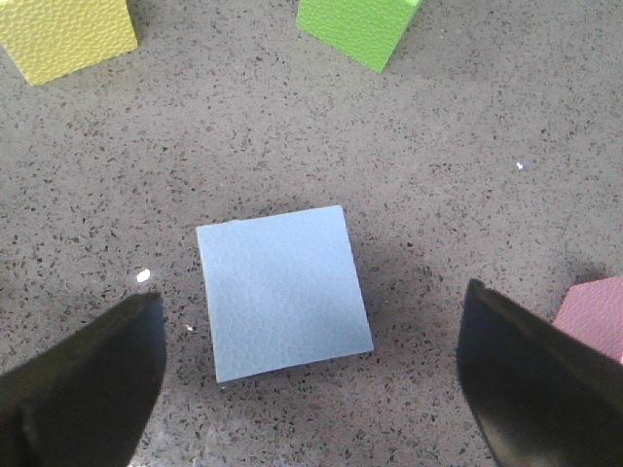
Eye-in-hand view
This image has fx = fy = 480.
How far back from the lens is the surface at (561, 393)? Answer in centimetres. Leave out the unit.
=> 7.4
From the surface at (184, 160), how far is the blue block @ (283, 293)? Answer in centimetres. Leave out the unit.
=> 11.0
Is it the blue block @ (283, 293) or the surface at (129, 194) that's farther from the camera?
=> surface at (129, 194)
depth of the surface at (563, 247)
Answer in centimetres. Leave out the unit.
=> 27.9
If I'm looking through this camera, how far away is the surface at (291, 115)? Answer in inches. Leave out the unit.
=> 10.8
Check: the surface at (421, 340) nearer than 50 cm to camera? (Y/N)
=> Y.
